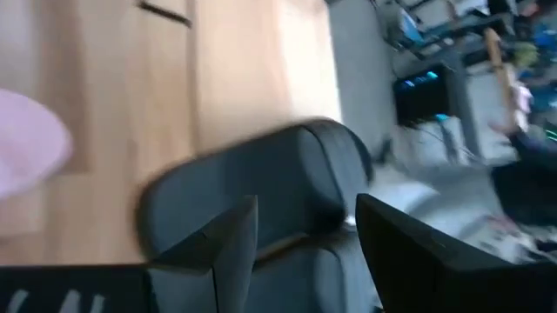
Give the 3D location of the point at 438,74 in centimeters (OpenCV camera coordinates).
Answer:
(138.8, -74.6, 251.9)

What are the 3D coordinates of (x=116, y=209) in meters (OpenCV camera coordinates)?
(-0.182, 0.057, 0.302)

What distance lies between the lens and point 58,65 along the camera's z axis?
0.290m

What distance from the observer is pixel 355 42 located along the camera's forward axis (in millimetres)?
2480

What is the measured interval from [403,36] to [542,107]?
1.463 metres

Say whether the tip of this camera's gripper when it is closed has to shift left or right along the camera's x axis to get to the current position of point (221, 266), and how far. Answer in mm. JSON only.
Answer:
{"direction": "left", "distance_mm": 24}

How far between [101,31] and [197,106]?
0.197m

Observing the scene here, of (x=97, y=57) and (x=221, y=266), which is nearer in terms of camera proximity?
(x=221, y=266)

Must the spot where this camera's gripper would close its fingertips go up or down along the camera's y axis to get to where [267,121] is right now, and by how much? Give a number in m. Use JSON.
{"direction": "up", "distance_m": 0.054}

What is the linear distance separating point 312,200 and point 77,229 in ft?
0.768

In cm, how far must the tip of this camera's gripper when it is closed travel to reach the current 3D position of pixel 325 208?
15.6

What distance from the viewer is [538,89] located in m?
2.660

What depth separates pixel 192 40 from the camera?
0.245 metres

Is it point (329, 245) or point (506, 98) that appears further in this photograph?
point (506, 98)

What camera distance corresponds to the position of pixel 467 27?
2.630m

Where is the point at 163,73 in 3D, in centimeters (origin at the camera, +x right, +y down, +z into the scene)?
(-15.8, -10.9, 36.6)

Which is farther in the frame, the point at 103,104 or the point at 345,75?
the point at 345,75

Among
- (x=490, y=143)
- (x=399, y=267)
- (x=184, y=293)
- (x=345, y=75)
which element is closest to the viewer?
(x=184, y=293)

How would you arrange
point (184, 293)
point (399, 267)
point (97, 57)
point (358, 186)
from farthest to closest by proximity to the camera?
point (97, 57)
point (358, 186)
point (399, 267)
point (184, 293)

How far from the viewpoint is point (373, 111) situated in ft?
8.145

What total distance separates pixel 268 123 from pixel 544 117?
3.311 metres

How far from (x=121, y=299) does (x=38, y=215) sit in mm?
308

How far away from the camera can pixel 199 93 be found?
236 mm

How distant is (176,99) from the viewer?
0.371 metres

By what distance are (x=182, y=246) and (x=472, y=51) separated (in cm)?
329.8

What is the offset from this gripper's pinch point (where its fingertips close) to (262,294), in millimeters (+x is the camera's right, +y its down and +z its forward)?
(-28, 92, 116)

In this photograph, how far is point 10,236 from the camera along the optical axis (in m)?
0.245
